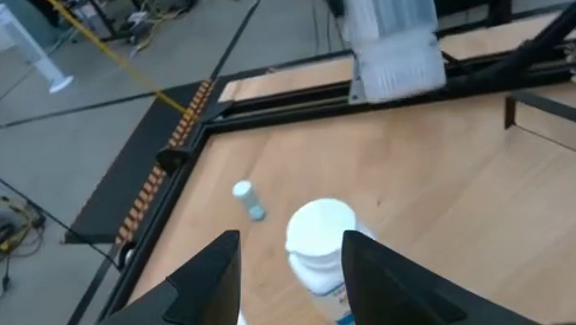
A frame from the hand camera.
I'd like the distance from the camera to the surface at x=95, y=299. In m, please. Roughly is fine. 1.74 m.
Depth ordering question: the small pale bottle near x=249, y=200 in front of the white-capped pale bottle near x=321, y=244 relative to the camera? No.
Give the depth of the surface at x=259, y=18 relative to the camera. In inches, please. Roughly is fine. 141 in.
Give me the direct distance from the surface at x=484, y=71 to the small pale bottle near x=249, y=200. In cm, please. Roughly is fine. 38 cm.
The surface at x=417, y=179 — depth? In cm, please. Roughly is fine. 50 cm.
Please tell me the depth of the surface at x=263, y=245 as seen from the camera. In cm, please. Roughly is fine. 51 cm.
